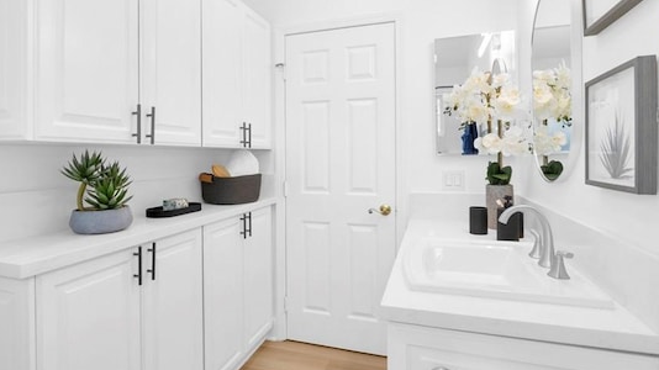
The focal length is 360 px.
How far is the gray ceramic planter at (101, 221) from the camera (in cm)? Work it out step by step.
Opposite edges: (68, 223), (133, 218)
True span ≈ 24.5 cm
Span in the image = √((133 - 68)² + (223 - 218)²) = 65 px
Depth = focal length · true span / span in the image = 360 · 24.5 / 65 = 135.7 cm
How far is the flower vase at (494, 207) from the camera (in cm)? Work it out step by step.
Opposite edges: (492, 184), (493, 229)
True span ≈ 21.7 cm
Span in the image = √((493 - 492)² + (229 - 184)²) = 45 px
Depth = focal length · true span / span in the image = 360 · 21.7 / 45 = 173.6 cm
